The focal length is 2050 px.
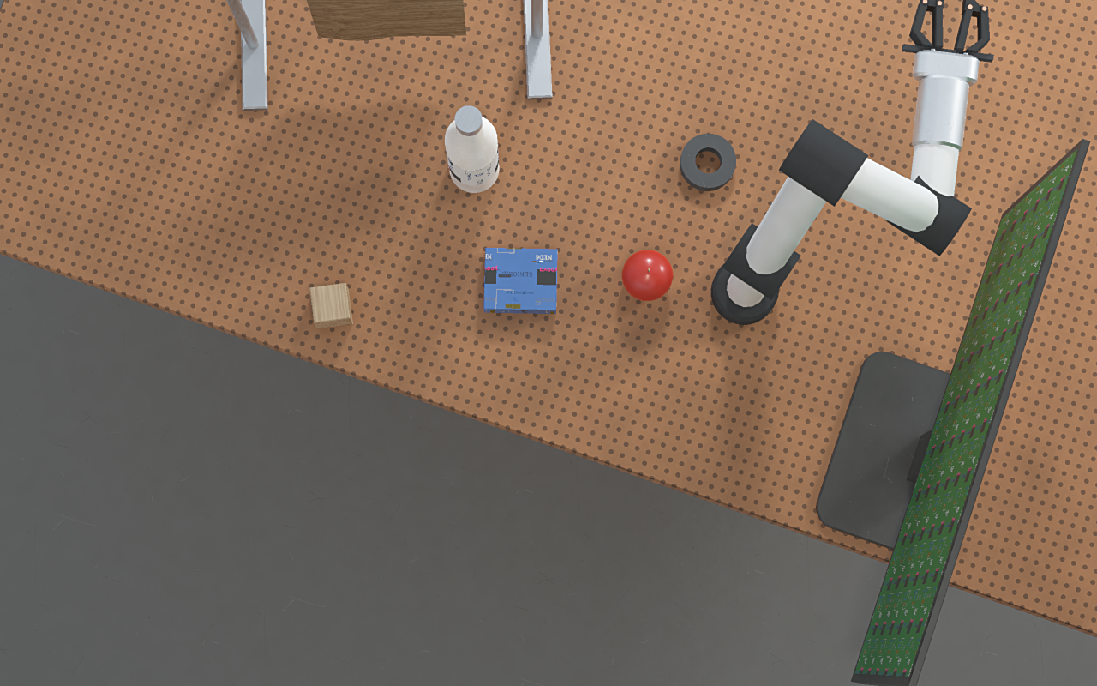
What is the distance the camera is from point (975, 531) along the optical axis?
240.4 centimetres

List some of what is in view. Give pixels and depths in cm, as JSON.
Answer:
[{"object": "bottle", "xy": [472, 151], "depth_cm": 229.8}, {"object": "monitor", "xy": [956, 443], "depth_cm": 208.1}]

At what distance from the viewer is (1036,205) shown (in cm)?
210.1

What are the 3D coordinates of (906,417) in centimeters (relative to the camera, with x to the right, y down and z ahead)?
(42.2, 8.7, 241.4)

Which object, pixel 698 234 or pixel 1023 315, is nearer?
pixel 1023 315

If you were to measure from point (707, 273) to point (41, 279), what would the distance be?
124.6 cm

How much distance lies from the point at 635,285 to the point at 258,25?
55.8cm

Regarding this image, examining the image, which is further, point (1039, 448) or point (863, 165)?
point (1039, 448)

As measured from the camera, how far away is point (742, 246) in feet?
7.285

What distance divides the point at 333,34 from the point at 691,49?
43.4cm

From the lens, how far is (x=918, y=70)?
6.971 ft

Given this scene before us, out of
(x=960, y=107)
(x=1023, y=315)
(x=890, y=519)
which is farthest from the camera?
(x=890, y=519)

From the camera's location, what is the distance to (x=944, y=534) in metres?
1.976

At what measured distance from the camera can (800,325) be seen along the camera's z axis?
243.9 centimetres

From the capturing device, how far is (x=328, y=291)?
2.398 m

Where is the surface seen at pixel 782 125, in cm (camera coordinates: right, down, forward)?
(28.3, -26.3, 247.6)

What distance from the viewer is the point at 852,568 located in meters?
3.153

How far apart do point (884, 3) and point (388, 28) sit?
60.8 centimetres
